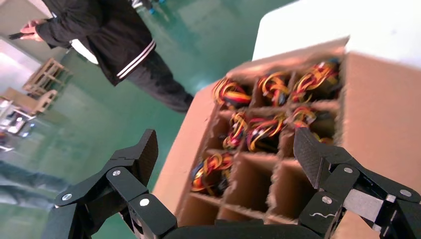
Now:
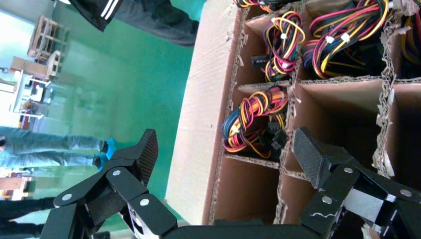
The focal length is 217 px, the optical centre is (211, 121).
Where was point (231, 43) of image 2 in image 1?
[207, 122]
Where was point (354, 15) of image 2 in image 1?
[267, 123]
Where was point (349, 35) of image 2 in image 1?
[263, 132]
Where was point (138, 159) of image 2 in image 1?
on the gripper
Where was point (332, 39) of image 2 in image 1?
[256, 132]
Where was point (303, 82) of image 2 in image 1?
[242, 153]
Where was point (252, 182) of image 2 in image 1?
[205, 218]
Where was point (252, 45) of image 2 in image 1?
[220, 126]
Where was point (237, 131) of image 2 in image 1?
[200, 175]
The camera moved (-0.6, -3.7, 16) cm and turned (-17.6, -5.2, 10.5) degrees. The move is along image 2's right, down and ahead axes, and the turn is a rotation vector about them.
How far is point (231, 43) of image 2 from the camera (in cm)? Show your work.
Match in image 1: (207, 122)
Lens distortion: small
Without the rotation = (207, 122) rotated by (17.6, 5.2, -10.5) degrees = (221, 52)
Parallax in x = 221 - 231 = -10 px
Pixels from centre = 221 - 211 = 10 px
Depth = (focal length * move right - pixels from centre * move ahead) / parallax = (217 * (-0.6) - 10 * 16) / (-10) = (-130.2 - 160) / (-10) = -290.2 / (-10) = 29.0 cm
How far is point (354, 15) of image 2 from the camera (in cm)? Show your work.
Match in image 1: (267, 123)
Lens distortion: small
Without the rotation = (267, 123) rotated by (17.6, 5.2, -10.5) degrees = (285, 40)
Parallax in x = 285 - 354 = -69 px
Pixels from centre = 285 - 211 = 74 px
Depth = (focal length * move right - pixels from centre * move ahead) / parallax = (217 * (-0.6) - 74 * 16) / (-69) = (-130.2 - 1184) / (-69) = -1314.2 / (-69) = 19.0 cm
